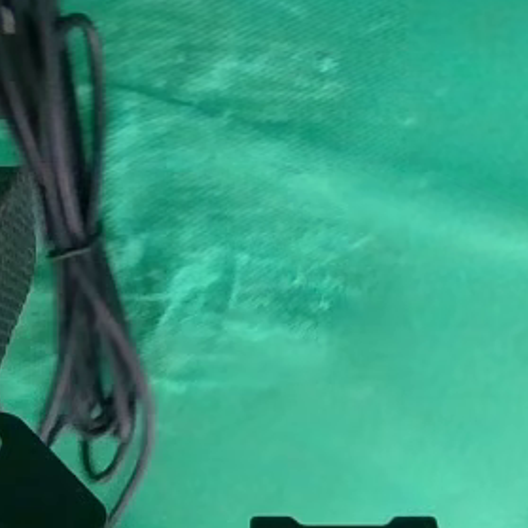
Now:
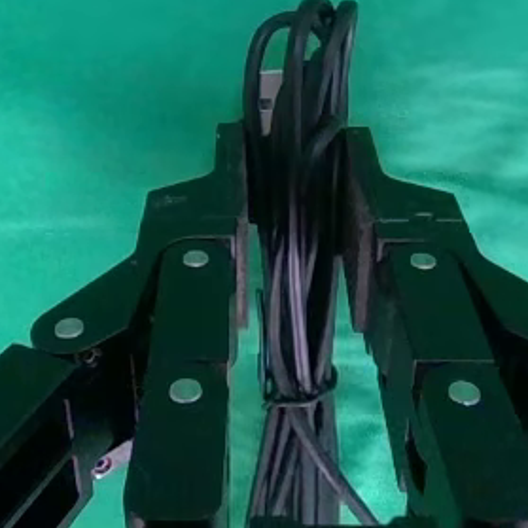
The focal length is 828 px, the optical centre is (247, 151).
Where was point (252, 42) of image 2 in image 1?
out of view
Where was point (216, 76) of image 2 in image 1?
out of view
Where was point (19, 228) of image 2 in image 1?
out of view
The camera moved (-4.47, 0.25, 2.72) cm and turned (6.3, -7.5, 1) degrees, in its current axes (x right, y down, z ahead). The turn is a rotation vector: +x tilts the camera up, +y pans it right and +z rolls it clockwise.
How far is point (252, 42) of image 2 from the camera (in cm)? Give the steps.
Match in image 1: out of view, so can't triangulate
Estimated depth ≈ 17.3 cm
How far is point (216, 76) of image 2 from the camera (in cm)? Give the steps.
Match in image 1: out of view, so can't triangulate
Estimated depth ≈ 17.6 cm
